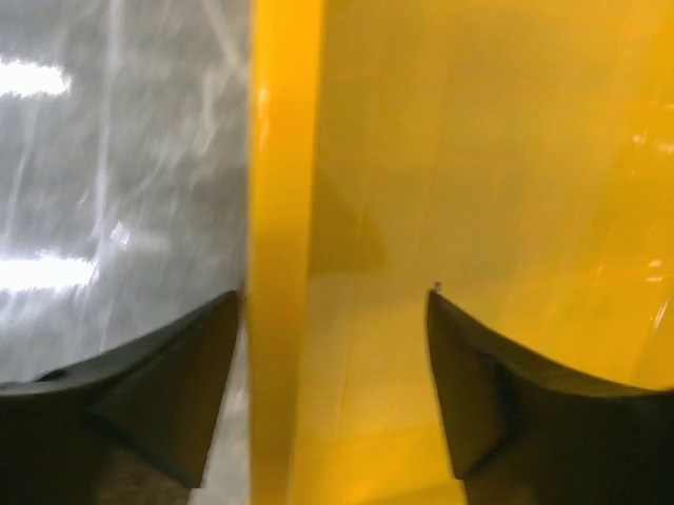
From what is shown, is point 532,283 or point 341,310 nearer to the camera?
point 341,310

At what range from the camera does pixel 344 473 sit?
20.6cm

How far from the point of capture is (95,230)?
0.131 metres

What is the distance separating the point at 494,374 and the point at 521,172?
0.114 m

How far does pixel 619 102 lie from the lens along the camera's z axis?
0.557ft

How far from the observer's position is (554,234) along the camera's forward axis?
0.613 feet

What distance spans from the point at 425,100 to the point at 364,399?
0.431ft

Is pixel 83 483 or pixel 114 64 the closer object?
pixel 83 483

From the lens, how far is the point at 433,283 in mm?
177

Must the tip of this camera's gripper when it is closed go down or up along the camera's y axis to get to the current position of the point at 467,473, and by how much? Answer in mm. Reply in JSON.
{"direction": "down", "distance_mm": 36}

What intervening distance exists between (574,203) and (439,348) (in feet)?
0.345

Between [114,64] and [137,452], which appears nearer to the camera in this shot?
[137,452]

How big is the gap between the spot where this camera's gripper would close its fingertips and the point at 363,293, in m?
0.023

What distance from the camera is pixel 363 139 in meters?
0.144

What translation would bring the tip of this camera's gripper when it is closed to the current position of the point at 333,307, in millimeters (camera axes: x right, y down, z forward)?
(1, 5, 17)

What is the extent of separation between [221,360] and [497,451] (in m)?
0.085

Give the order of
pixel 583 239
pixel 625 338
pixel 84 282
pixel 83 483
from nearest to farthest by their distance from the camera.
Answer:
pixel 83 483 → pixel 84 282 → pixel 583 239 → pixel 625 338

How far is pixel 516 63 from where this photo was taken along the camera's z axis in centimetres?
15.0

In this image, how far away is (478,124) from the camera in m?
0.155

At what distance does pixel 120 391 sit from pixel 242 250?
79 millimetres

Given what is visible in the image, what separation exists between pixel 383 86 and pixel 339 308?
0.279 feet

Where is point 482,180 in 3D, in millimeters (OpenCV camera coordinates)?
(55, -28, 165)

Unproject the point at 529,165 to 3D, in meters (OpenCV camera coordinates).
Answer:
(0.075, -0.035, 0.169)

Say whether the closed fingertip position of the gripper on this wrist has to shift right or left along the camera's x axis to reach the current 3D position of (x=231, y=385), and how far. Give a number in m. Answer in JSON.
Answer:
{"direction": "left", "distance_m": 0.041}

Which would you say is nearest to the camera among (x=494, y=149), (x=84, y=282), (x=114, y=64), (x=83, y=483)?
(x=83, y=483)

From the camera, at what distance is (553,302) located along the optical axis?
0.669 feet

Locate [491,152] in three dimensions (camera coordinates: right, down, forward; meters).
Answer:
(0.057, -0.038, 0.161)
